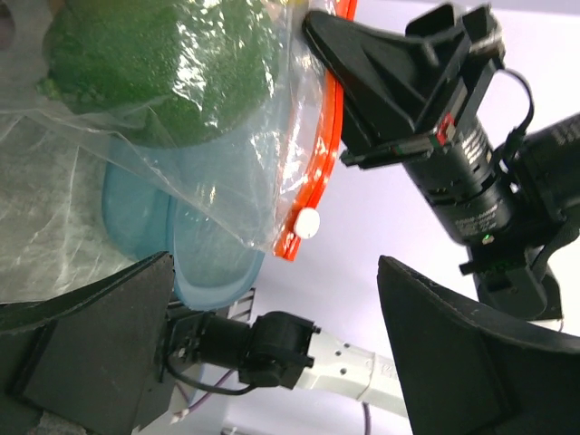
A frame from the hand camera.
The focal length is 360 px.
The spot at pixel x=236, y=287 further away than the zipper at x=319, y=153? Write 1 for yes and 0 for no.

1

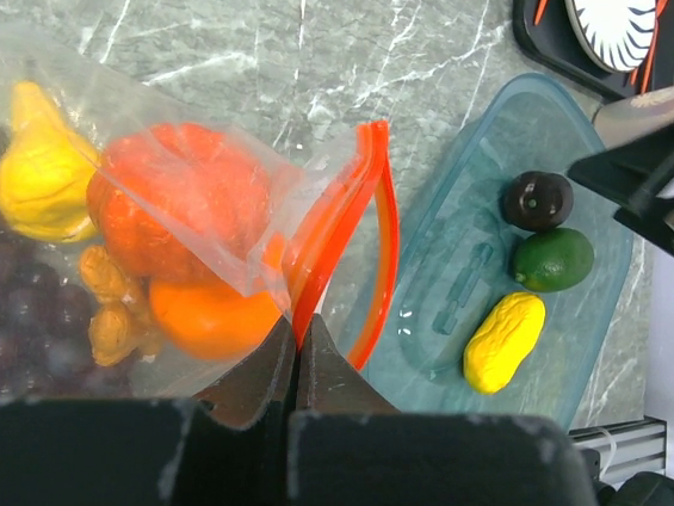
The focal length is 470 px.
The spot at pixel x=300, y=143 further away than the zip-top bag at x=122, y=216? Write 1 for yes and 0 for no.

1

